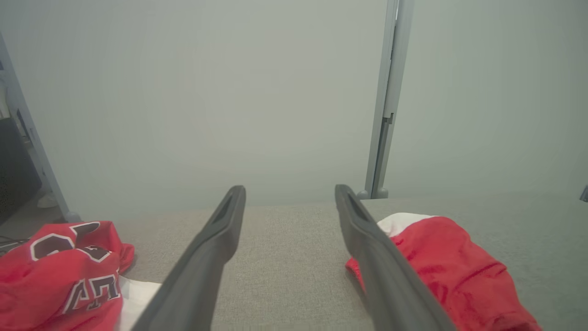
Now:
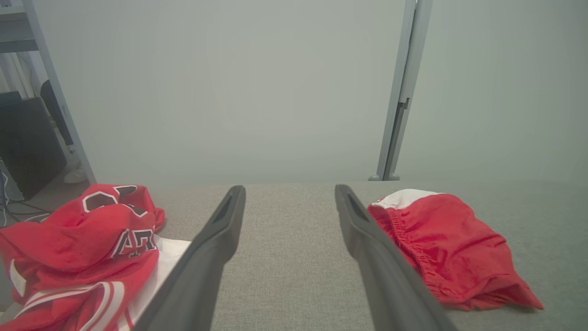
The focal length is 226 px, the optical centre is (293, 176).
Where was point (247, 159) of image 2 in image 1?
[231, 179]
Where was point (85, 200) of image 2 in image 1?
[33, 246]
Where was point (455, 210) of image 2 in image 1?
[451, 234]
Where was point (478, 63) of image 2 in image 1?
[459, 77]
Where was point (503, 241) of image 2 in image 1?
[504, 268]
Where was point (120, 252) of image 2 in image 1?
[74, 306]
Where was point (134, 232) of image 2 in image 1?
[91, 281]
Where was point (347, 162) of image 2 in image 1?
[334, 178]
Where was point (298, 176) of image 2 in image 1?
[285, 195]
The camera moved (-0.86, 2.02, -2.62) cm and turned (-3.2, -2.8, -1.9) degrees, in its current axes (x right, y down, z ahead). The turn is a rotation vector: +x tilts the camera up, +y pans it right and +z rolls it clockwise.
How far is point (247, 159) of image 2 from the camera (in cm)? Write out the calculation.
Match in image 1: (231, 179)
Lens distortion: small
With the camera's turn undone = (231, 179) rotated by (3.2, 2.8, 1.9) degrees = (243, 165)
Parallax in y = 165 - 159 = 6 px, too small to triangulate
Depth: about 75.8 cm
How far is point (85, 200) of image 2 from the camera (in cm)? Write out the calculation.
Match in image 1: (33, 246)
Lens distortion: too large to triangulate
Depth: about 24.2 cm
